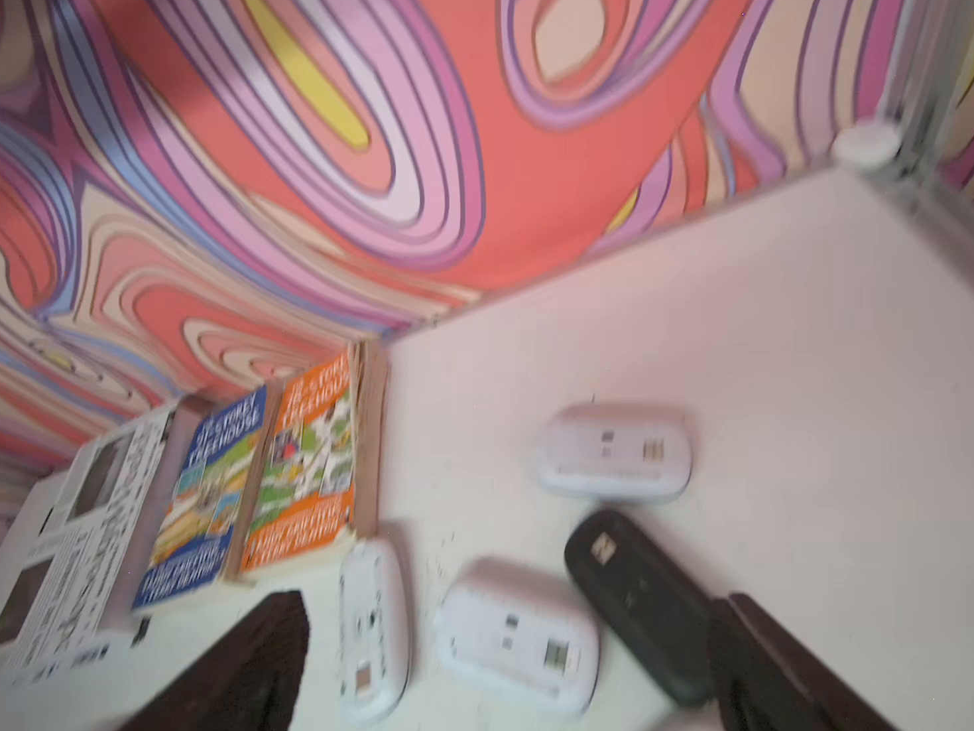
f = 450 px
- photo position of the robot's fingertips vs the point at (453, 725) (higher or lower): higher
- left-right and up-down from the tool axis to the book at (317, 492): left by 17.9 cm, then down by 18.6 cm
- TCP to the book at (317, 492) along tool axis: 24.7 cm
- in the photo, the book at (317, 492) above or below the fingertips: above
